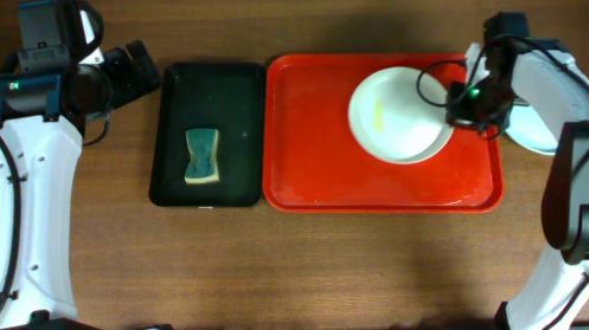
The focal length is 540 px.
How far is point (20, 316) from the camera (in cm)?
39.5
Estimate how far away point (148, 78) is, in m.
0.691
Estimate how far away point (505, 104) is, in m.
0.781
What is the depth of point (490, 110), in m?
0.809
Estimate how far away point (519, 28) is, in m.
0.766
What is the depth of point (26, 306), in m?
0.398
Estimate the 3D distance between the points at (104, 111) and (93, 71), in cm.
7.5
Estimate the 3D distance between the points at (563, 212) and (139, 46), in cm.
52.6
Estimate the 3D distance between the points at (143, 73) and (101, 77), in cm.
7.4
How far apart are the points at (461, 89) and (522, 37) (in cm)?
13.2
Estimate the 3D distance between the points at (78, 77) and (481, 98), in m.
0.557
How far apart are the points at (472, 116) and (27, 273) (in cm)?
64.8
